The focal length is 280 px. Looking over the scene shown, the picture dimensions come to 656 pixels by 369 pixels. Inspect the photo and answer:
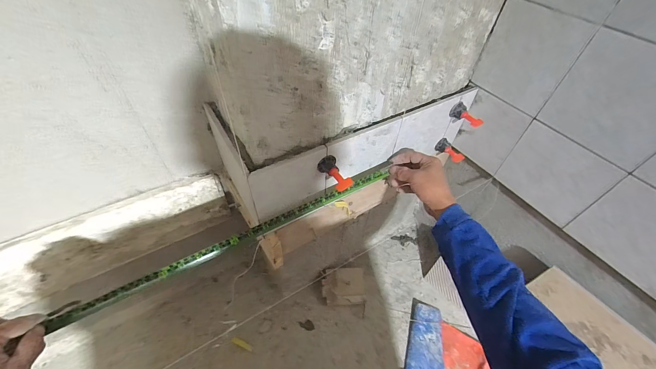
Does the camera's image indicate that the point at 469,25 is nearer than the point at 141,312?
Yes

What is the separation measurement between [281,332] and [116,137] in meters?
0.573

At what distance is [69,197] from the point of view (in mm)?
464

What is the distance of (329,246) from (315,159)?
34.2 cm

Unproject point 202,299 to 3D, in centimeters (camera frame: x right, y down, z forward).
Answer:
(-35.5, 32.6, 79.4)

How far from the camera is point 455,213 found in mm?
416

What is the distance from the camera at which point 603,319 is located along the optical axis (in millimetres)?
500

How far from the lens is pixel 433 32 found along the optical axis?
1.339 ft

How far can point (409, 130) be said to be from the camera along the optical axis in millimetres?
505

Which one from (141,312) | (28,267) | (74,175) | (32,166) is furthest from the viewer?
(141,312)

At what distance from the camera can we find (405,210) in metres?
0.886

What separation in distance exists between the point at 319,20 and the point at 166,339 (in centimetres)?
80.3

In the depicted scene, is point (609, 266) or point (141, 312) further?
point (141, 312)

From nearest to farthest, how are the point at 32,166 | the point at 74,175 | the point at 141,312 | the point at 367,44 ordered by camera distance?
the point at 367,44 < the point at 32,166 < the point at 74,175 < the point at 141,312

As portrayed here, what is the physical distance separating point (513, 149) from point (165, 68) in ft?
2.019

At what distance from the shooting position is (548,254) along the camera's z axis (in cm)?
57.1

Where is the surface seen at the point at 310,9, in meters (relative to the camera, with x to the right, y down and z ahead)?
(-0.018, -0.182, 0.292)

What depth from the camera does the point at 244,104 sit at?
329 mm

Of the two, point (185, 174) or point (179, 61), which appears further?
point (185, 174)

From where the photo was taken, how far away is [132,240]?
570mm

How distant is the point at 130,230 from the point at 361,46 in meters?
0.541

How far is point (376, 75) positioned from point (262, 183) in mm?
224

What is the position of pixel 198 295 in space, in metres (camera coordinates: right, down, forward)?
(-0.365, 0.313, 0.791)
